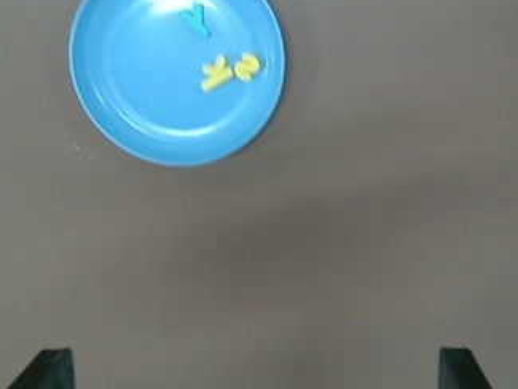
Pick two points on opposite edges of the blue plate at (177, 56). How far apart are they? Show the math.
Physical span: about 19.9 cm
Edges: (69, 57), (284, 57)
Span in the image = 284 - 69 = 215 px
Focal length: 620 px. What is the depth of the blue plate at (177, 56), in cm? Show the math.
Depth = focal length * physical span / span in the image = 620 * 19.9 / 215 = 57.4 cm
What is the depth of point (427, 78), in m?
0.60
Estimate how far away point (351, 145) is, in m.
0.61
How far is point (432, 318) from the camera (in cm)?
64.6
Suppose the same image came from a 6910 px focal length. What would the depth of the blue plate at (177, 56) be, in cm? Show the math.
Depth = focal length * physical span / span in the image = 6910 * 19.9 / 215 = 639.6 cm
